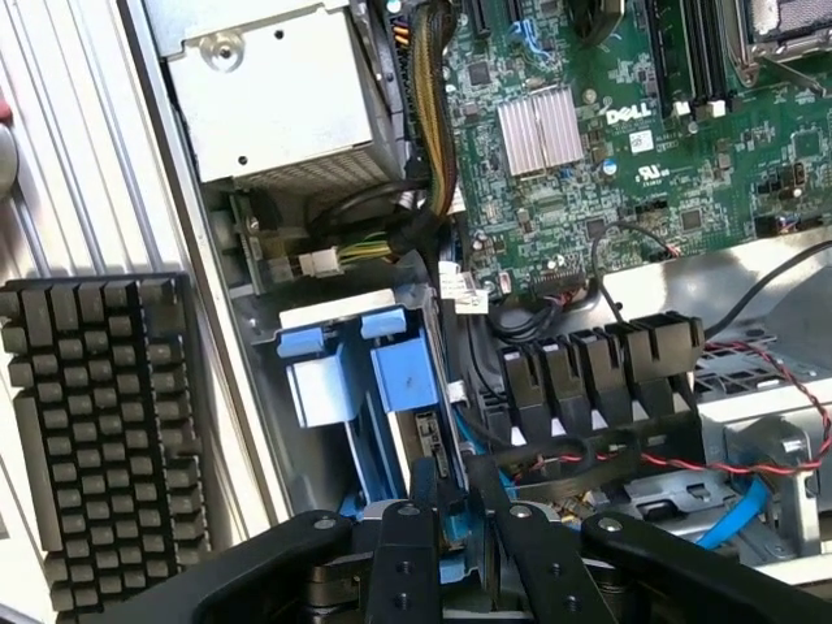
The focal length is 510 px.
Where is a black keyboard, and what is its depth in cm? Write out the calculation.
Pixel: (105, 350)
Edges: (25, 454), (193, 424)
Size in pixels = √((193 − 25)² + (454 − 424)²) = 171 px
Physical size ≈ 12.0 cm
Depth = focal length × physical size ÷ size in pixels = 510 × 12.0 ÷ 171 = 35.8 cm
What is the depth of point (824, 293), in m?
0.25
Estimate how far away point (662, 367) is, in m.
0.26
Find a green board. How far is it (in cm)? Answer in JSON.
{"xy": [536, 221], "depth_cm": 32.2}
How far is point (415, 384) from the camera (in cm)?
19.8
